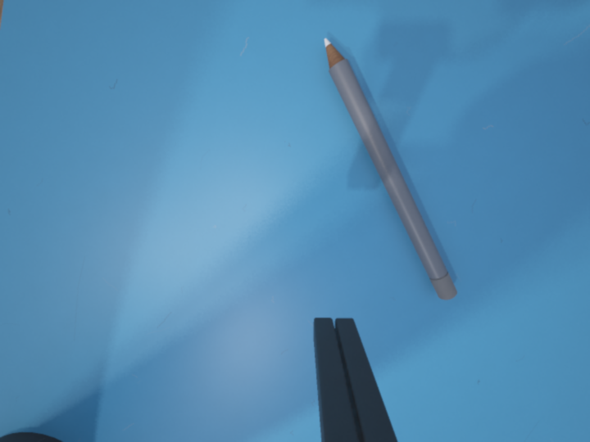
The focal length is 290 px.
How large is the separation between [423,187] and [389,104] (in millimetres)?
47

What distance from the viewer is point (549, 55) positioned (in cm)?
14.0

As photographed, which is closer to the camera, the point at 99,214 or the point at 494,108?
the point at 494,108

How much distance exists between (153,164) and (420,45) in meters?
0.149

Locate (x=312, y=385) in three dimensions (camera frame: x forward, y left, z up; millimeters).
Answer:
(187, -11, -105)

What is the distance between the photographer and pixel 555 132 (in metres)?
0.148

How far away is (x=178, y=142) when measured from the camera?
15.7cm

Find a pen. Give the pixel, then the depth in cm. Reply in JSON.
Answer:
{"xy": [388, 171], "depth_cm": 14.6}

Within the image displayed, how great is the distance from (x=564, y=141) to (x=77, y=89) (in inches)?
9.85

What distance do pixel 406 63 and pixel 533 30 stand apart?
0.192 feet

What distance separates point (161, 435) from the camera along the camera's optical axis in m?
0.202

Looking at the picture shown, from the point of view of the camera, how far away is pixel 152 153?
0.522 ft

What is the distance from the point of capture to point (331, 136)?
0.502ft

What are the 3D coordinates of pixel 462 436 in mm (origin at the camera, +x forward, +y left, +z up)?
(191, -108, -140)

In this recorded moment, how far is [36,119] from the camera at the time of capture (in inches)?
6.22

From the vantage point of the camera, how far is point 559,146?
0.489 feet

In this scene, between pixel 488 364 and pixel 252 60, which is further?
pixel 488 364
